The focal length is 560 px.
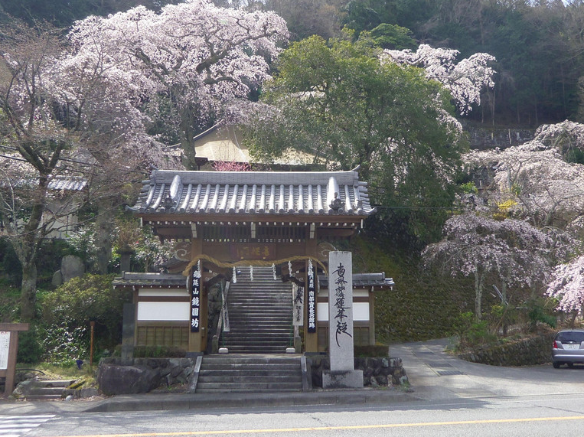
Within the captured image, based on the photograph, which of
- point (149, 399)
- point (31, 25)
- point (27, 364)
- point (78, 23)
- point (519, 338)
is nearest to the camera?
point (149, 399)

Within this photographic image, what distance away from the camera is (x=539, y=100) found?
50.3 m

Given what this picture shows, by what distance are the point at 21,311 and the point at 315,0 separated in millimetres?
39453

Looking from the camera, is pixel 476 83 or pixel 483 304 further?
pixel 476 83

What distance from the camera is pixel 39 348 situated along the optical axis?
623 inches

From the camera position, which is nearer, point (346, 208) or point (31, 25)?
point (346, 208)

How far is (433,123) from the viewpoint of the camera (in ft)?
80.5

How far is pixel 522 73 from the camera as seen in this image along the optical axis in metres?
49.1

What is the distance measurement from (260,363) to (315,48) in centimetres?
1497

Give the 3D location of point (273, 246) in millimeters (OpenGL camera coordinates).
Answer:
(-488, -727, -14974)

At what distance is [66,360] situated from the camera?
52.3ft

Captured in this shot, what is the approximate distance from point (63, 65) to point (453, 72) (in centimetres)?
2375

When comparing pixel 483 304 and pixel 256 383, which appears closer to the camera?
pixel 256 383

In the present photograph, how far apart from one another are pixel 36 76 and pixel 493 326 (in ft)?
60.8

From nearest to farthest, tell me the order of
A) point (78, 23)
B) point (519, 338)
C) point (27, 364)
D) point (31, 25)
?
point (27, 364) < point (519, 338) < point (78, 23) < point (31, 25)

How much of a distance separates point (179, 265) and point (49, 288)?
8.13m

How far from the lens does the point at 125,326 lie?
48.8 ft

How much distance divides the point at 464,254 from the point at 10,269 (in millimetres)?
17893

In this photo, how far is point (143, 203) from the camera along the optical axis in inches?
557

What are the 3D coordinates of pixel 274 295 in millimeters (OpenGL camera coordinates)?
(-709, -3090, -22853)

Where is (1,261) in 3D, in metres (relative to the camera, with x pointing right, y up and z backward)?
(-11.35, -1.66, -22.07)

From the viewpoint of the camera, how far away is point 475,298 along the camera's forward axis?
2631cm

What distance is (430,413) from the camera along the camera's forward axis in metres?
10.6
